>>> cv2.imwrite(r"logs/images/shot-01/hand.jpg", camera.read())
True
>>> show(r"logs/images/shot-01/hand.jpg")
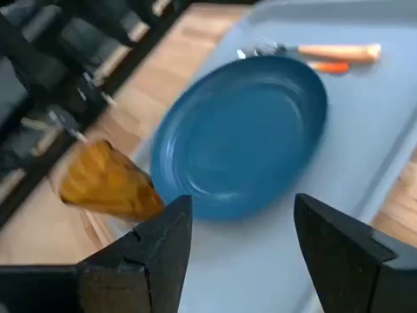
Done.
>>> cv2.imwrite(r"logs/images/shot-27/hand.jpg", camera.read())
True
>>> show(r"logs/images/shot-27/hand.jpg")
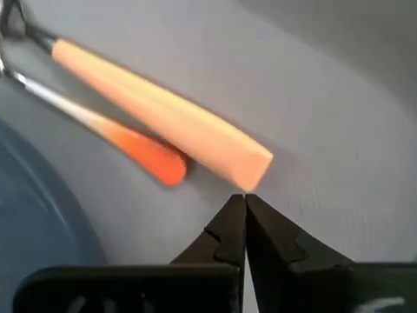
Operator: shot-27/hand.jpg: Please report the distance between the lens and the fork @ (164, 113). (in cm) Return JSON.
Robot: {"answer_cm": 11}
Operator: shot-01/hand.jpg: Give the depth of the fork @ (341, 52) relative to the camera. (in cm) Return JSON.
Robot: {"answer_cm": 35}
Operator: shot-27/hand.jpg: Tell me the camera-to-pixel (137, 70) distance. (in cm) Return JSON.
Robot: {"answer_cm": 13}
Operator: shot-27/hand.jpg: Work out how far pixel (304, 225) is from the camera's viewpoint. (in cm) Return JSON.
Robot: {"answer_cm": 11}
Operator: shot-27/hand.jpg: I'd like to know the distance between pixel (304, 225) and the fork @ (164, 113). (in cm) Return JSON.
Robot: {"answer_cm": 7}
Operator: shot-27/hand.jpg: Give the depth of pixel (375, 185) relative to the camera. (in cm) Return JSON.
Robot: {"answer_cm": 10}
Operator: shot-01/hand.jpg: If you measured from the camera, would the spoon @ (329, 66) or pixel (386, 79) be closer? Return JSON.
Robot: {"answer": "pixel (386, 79)"}
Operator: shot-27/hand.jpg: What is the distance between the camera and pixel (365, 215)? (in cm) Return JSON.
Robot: {"answer_cm": 11}
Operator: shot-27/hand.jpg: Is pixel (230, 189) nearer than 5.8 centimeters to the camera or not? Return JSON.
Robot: {"answer": false}
